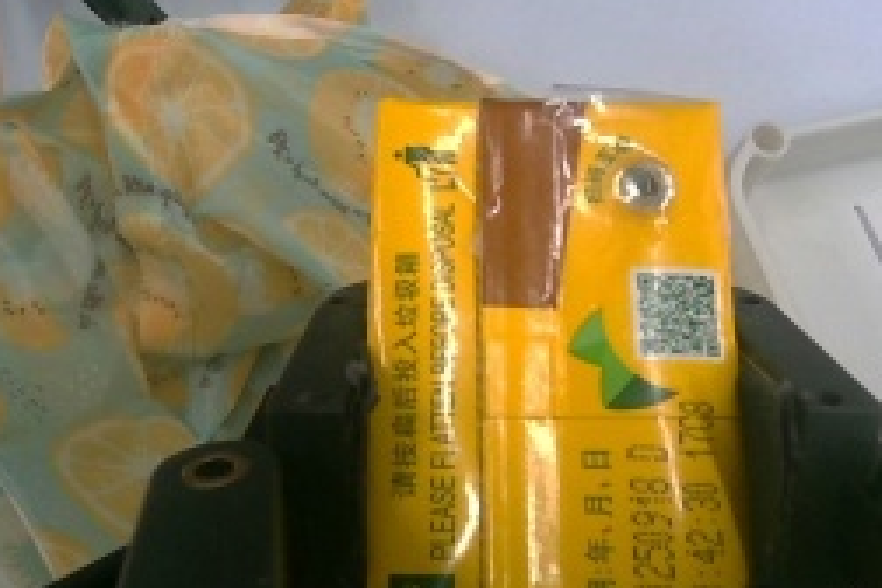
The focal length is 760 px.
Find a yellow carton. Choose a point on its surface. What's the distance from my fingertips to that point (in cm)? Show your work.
Where the fingertips would meet: at (534, 341), depth ≈ 11.2 cm
Yellow carton: at (551, 218), depth ≈ 8.6 cm
Forward = object depth − fingertip depth = 8.6 − 11.2 = -2.6 cm
Right of the fingertips ≈ 0.0 cm
Down from the fingertips ≈ -1.5 cm
Distance = √(forward² + right² + down²) = √((-2.6)² + 0.0² + (-1.5)²) = 3.0 cm
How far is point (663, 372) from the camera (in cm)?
8.3
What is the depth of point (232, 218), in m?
0.217
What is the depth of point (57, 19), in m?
0.215
